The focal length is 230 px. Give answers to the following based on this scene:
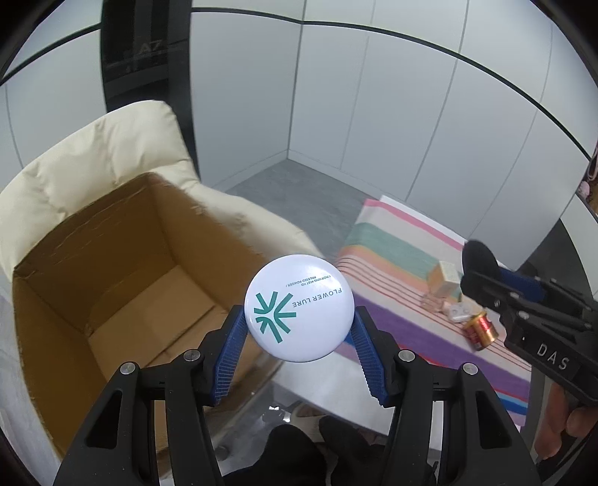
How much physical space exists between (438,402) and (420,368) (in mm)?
335

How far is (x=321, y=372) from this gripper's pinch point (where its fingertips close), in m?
0.214

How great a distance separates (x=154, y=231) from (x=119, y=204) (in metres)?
0.091

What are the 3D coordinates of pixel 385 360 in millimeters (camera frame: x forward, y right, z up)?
(73, 32, -39)

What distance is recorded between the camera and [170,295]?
0.378 meters

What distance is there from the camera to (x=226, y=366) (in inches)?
3.13

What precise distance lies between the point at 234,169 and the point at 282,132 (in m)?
0.454

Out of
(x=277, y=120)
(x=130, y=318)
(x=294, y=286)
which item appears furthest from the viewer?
(x=277, y=120)

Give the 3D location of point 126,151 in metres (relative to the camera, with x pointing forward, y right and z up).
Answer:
(0.347, -0.357, 0.212)

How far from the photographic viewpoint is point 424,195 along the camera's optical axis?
3.844ft

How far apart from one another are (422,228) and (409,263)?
0.481 ft

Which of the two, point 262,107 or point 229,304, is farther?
point 262,107

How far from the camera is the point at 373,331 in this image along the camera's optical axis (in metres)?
0.092

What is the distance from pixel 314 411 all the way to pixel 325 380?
0.468m

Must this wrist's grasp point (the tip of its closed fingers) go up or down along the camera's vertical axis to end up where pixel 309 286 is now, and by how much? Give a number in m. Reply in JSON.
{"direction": "up", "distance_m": 0.018}

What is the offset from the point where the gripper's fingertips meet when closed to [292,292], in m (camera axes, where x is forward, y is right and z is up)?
(-0.017, -0.002, 0.015)

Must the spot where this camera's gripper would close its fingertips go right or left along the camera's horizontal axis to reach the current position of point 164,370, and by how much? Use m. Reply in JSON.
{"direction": "left", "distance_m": 0.049}

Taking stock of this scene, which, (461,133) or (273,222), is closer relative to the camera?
(273,222)

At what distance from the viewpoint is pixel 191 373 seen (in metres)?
0.064

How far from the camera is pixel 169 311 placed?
0.358 metres

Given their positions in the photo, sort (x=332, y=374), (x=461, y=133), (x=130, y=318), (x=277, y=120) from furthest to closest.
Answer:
1. (x=277, y=120)
2. (x=461, y=133)
3. (x=130, y=318)
4. (x=332, y=374)

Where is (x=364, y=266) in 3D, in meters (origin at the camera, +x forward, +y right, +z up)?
(0.424, 0.128, -0.026)

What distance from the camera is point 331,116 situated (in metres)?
1.220

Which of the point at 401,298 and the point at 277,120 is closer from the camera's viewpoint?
the point at 401,298

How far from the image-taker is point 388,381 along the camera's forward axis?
6.5cm

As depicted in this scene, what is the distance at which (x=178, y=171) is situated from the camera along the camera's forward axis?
0.425 metres

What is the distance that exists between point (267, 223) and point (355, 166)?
116.6 centimetres
